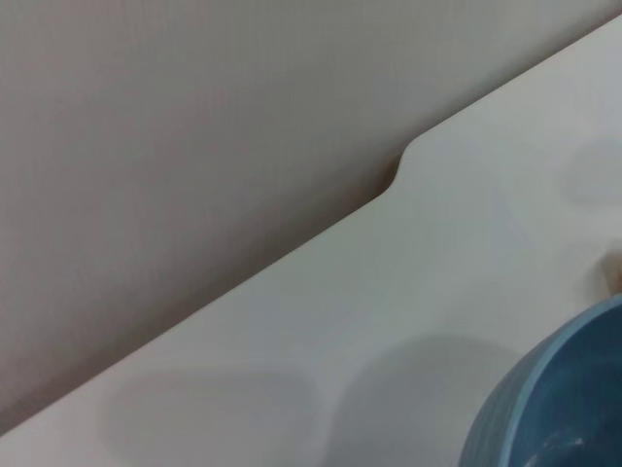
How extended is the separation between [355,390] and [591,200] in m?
0.22

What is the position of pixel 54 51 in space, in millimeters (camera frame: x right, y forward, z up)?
(-88, 211, 65)

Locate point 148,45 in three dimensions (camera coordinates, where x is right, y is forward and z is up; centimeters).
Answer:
(-6.1, 23.4, 7.5)

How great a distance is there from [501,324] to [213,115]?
0.20 m

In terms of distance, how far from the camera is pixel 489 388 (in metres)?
0.32

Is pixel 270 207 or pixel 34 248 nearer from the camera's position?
pixel 34 248

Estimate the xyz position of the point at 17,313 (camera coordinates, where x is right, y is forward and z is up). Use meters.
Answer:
(-0.137, 0.286, -0.037)

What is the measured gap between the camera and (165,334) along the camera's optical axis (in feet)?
1.08

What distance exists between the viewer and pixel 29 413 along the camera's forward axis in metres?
0.34

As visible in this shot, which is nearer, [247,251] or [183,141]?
[183,141]

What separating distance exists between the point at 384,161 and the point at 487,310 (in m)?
0.14

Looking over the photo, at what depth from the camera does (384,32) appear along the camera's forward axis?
1.098ft

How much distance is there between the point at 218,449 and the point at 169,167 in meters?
0.14

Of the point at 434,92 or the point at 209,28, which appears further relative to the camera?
the point at 434,92

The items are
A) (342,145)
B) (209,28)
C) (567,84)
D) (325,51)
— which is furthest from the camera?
(567,84)

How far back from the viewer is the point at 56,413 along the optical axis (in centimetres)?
30.0

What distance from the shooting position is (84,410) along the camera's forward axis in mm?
302

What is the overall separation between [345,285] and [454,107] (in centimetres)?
18.9

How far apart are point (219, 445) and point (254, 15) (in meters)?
0.20

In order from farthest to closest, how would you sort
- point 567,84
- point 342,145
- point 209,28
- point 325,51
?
point 567,84 > point 342,145 > point 325,51 > point 209,28

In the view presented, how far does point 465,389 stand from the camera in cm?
31.7

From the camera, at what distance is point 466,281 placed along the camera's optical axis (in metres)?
0.36

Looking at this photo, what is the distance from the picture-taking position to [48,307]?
0.975ft
